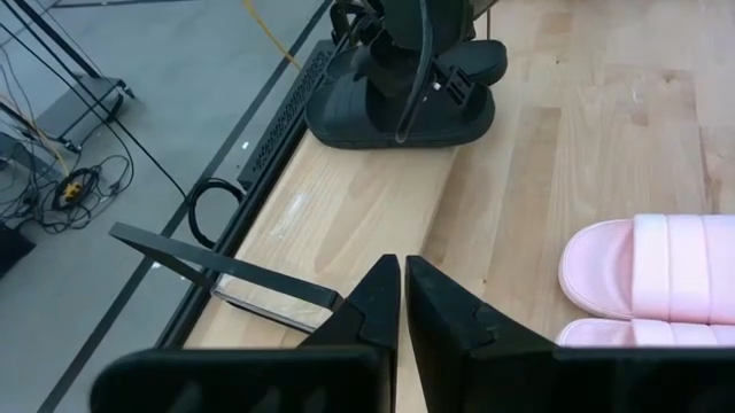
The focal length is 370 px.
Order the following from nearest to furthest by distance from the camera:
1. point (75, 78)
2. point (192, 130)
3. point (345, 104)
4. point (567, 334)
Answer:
point (567, 334)
point (345, 104)
point (192, 130)
point (75, 78)

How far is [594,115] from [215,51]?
2.632 metres

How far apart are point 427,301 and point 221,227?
1573 millimetres

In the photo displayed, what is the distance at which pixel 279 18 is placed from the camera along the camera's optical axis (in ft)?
8.325

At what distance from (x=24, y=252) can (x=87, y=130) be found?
0.835 metres

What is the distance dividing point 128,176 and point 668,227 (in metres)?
2.323

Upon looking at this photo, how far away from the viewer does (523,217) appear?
39.7 centimetres

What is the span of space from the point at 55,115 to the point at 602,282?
9.931ft

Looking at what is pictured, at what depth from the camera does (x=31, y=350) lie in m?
1.520

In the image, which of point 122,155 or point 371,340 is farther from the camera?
point 122,155

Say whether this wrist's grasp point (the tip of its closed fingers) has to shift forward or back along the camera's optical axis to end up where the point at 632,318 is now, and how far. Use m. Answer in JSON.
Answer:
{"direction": "forward", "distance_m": 0.188}

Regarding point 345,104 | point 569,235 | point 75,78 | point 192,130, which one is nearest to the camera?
point 569,235

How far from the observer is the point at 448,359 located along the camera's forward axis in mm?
69

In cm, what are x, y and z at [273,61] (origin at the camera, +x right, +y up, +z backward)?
(-59.0, 91.2, -226.4)

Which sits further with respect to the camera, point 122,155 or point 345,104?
point 122,155

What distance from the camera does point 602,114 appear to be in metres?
0.448

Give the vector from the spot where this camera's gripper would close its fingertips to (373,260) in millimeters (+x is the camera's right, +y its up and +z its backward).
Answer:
(-7, -30, -253)

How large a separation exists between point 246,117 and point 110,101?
1.042 m

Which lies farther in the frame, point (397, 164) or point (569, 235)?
point (397, 164)

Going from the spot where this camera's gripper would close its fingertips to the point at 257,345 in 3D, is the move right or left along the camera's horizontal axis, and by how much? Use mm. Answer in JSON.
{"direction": "left", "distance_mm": 131}

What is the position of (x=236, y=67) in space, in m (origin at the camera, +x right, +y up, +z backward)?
(-0.848, 0.905, -2.335)

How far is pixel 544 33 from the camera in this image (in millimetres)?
555

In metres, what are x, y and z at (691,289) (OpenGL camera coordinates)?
(0.240, -0.059, -0.274)

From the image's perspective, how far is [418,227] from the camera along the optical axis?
37.0 centimetres

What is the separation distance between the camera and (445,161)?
41.1 cm

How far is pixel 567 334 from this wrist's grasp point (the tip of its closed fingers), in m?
0.254

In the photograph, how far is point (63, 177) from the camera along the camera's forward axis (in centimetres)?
213.3
